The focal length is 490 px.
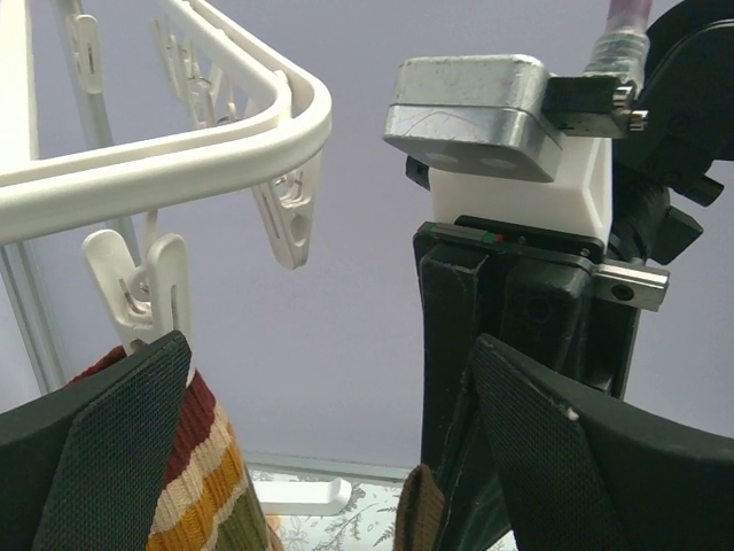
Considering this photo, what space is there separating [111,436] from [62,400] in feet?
0.04

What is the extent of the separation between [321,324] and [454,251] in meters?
0.43

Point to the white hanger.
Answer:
(138, 172)

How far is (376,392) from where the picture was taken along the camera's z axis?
1.980ft

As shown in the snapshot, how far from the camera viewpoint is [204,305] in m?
0.60

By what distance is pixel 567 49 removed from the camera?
0.44 meters

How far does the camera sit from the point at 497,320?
16.5 cm

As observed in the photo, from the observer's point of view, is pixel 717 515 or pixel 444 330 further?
pixel 444 330

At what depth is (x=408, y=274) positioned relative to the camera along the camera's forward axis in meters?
0.55

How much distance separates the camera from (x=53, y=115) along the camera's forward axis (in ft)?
1.81

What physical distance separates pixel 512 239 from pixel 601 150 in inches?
1.50

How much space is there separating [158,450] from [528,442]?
0.09 metres

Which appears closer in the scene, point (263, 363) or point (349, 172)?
point (349, 172)

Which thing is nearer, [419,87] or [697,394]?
[419,87]

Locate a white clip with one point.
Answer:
[143,287]

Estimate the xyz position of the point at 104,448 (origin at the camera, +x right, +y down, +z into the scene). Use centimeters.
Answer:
(-5.1, 3.3, 9.1)

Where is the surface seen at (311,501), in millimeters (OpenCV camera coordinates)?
(-60, 242, 523)

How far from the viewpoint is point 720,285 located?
513 mm

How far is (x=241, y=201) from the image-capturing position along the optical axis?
0.55 metres
